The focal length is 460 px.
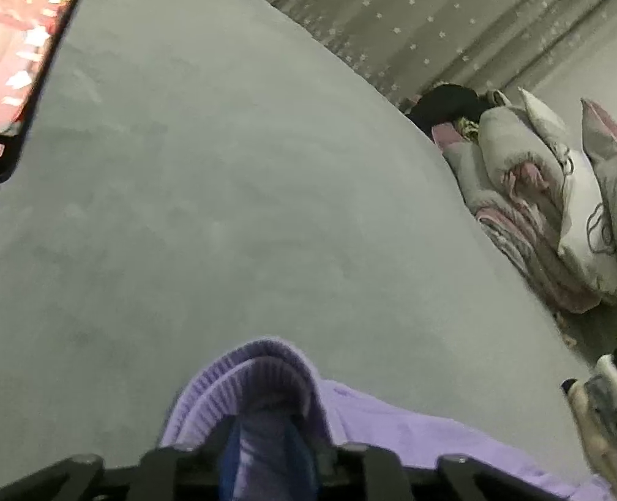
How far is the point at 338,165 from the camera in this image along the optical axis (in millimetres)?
503

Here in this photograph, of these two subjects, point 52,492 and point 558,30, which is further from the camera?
point 558,30

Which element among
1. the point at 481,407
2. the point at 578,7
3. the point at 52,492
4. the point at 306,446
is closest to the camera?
the point at 52,492

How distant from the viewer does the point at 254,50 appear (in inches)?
25.04

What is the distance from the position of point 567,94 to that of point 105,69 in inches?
106.91

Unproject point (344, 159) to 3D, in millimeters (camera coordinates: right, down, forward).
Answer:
(43, -109, 534)

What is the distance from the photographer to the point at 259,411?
0.551 feet

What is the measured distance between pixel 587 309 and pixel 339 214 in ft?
3.608

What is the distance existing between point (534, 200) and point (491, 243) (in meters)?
0.191

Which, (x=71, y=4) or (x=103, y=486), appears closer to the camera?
(x=103, y=486)

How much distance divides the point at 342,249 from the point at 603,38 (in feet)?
9.635

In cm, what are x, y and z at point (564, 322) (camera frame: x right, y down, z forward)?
(71.0, 17.3, 110.0)

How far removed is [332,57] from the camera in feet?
4.323

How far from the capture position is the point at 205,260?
22.3 cm

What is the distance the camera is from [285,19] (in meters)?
1.244

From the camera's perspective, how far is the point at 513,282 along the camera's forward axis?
3.074 ft

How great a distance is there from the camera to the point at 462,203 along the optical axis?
111.5 centimetres

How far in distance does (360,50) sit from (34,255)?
99.93 inches

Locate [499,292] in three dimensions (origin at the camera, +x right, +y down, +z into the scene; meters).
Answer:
(0.331, 0.064, 0.732)

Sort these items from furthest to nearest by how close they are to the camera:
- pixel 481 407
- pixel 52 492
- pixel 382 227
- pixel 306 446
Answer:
pixel 382 227 > pixel 481 407 > pixel 306 446 > pixel 52 492

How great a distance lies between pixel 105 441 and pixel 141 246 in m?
0.096

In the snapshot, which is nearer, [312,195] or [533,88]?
[312,195]

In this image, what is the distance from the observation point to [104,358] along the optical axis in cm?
14.5
